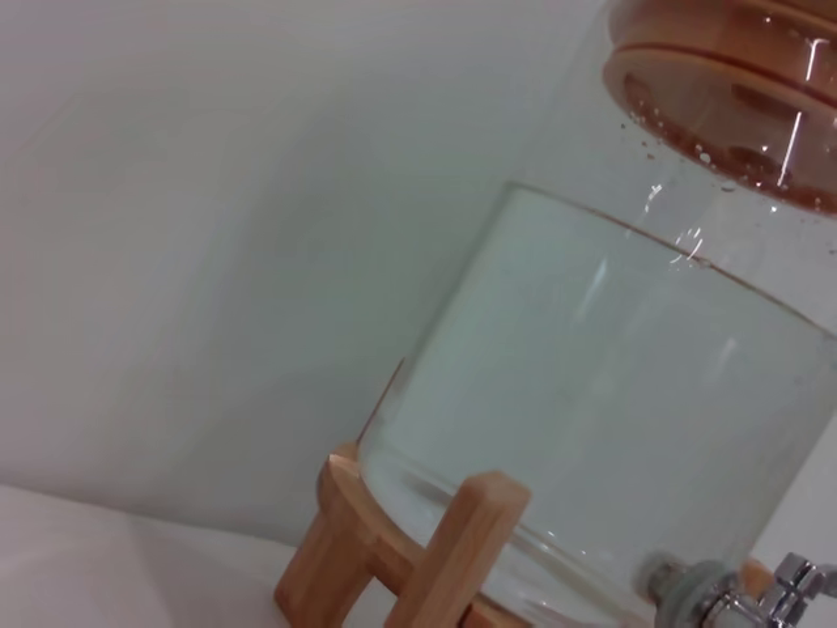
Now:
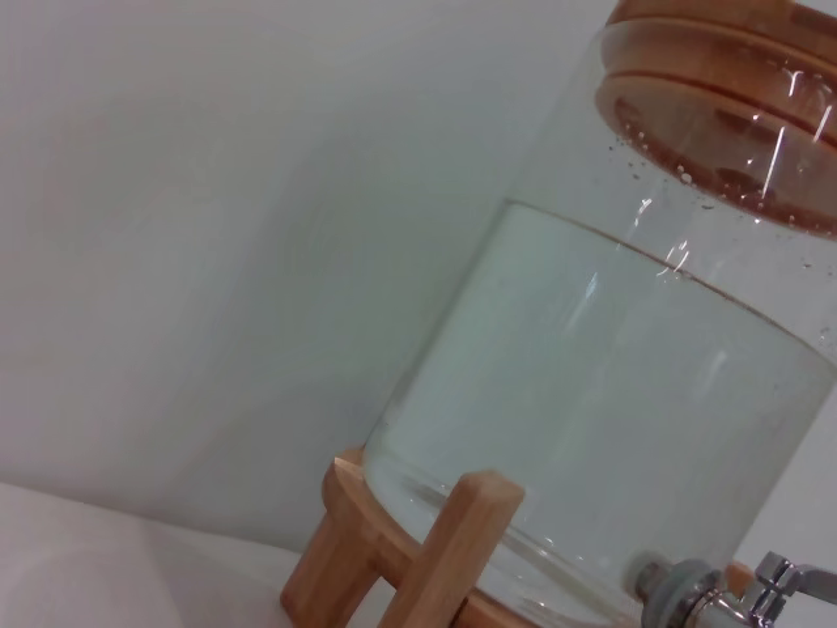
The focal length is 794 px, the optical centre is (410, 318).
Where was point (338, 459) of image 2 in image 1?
[333, 456]
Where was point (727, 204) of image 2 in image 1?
[748, 187]
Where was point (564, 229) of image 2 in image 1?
[571, 213]
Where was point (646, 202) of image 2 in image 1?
[656, 188]
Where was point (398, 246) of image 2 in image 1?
[393, 230]
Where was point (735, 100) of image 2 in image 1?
[755, 74]
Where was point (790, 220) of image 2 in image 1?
[816, 203]
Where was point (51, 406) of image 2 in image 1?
[33, 399]
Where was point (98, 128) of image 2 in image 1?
[77, 108]
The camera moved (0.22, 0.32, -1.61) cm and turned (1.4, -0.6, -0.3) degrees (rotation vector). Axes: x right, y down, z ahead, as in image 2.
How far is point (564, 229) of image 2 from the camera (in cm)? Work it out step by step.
Match in image 1: (571, 213)
Lens distortion: small
Corrected for the turn = (571, 213) rotated by (-1.4, 0.6, 0.3) degrees = (580, 233)
Disparity in x = 580 − 564 = 16 px
Pixels from centre = 580 − 410 = 170 px
Depth = (focal length × move right − pixels from centre × move ahead) ÷ disparity = (794 × 0.22 − 170 × (-1.61)) ÷ 16 = (174.68 − (-273.7)) ÷ 16 = 448.38 ÷ 16 = 28.0 cm
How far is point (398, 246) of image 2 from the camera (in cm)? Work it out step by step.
Match in image 1: (393, 230)
Lens distortion: small
Corrected for the turn = (393, 230) rotated by (-1.4, 0.6, 0.3) degrees = (402, 250)
Disparity in x = 402 − 398 = 4 px, too small to triangulate
Depth ≈ 45.6 cm
